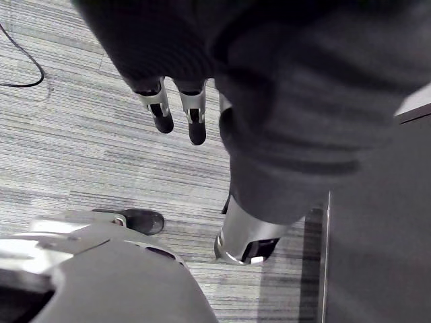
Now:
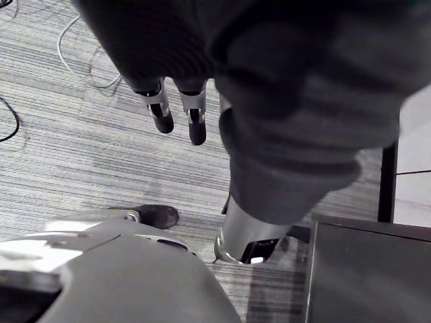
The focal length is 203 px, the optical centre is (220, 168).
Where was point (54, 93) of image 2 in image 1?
[75, 50]
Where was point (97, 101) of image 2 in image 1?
hidden
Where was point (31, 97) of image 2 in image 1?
[53, 51]
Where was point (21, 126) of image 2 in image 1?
[45, 78]
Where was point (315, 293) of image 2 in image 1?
[334, 212]
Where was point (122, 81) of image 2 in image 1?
hidden
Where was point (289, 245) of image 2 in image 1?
hidden
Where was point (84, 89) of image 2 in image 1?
hidden
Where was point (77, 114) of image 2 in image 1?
[97, 68]
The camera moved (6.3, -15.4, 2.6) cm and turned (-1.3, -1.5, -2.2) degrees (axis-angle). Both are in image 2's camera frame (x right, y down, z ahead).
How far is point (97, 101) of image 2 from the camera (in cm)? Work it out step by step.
Same point in image 1: hidden, so can't triangulate
Depth ≈ 53.6 cm
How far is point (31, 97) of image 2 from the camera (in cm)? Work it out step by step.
Same point in image 1: (53, 51)
Lens distortion: small
Without the rotation = (53, 51) rotated by (1.3, 1.5, 2.2) degrees = (64, 41)
Shift in y = 41 - 97 = -56 px
Pixels from centre = 41 - 168 = -127 px
Depth = (focal length × move down - pixels from centre × move ahead) / shift = (203 × (-15.4) - (-127) × 2.6) / (-56) = (-3126.2 - (-330.2)) / (-56) = -2796 / (-56) = 49.9 cm
